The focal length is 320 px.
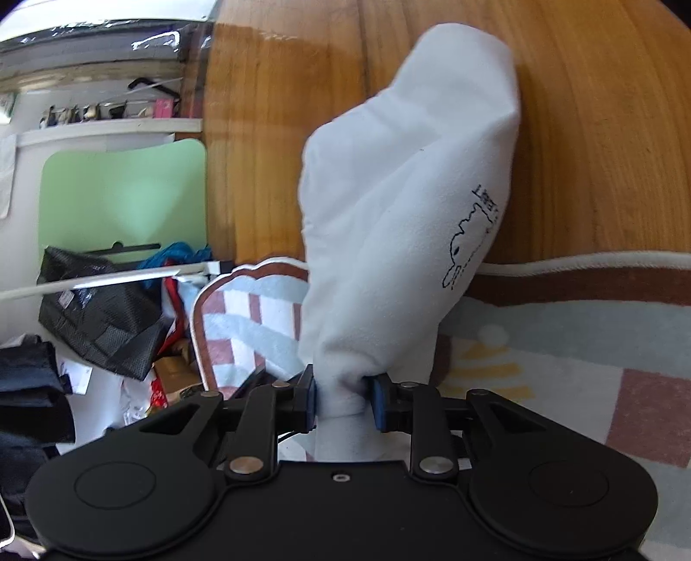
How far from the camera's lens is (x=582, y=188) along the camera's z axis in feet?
0.475

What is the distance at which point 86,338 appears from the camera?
2.298 feet

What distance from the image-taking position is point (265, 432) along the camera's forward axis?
7.1cm

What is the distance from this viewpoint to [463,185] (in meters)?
0.122

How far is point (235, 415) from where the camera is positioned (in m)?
0.086

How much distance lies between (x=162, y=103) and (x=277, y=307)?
1976mm

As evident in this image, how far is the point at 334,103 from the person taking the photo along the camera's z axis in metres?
0.336

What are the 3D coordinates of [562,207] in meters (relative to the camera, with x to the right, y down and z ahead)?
(0.138, -0.058, 0.158)

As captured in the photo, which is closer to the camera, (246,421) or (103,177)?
(246,421)

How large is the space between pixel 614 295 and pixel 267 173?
514mm

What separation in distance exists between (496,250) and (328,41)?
0.354 metres

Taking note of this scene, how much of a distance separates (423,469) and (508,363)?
181 millimetres

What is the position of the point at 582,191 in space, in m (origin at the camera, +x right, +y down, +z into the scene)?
(0.147, -0.066, 0.145)

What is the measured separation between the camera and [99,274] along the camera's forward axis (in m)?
0.709

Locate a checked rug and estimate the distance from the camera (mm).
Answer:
(562, 367), 169 mm

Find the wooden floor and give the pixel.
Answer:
(605, 130)

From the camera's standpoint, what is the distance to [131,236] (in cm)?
81.2

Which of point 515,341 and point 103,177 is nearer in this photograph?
point 515,341
